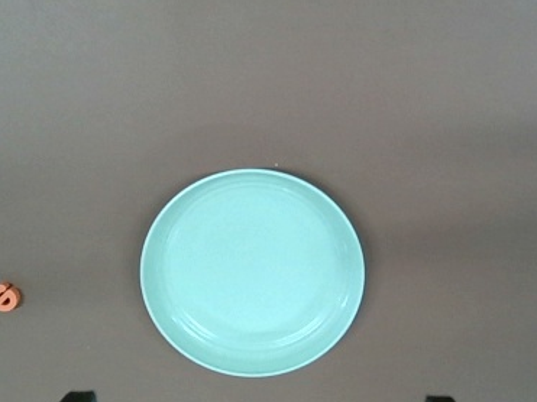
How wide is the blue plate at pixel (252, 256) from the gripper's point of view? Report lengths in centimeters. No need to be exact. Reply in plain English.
The real-world width of the blue plate at pixel (252, 256) is close to 19cm.
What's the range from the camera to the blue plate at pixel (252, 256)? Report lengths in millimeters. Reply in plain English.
The z-distance from the camera to the blue plate at pixel (252, 256) is 504mm.
